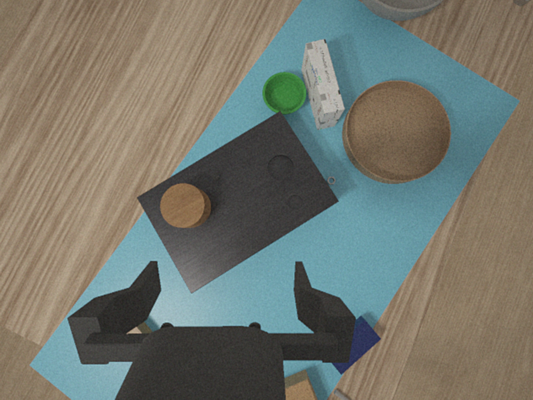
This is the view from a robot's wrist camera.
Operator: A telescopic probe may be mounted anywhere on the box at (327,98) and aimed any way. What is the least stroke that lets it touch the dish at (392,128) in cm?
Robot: 1.1
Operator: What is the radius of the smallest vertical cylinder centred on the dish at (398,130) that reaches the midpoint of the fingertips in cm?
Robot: 23.3
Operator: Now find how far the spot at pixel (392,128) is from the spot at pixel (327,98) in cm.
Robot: 11.0
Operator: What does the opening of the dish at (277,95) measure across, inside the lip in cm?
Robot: 4.9
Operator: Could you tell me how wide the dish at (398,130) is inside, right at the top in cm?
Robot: 12.7
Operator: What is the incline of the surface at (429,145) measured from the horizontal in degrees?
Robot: 0
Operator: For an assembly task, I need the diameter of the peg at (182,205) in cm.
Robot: 4.6
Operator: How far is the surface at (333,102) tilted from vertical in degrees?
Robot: 90
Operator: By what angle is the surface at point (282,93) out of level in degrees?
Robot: 0
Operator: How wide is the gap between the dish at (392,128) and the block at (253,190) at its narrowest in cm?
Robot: 5.1
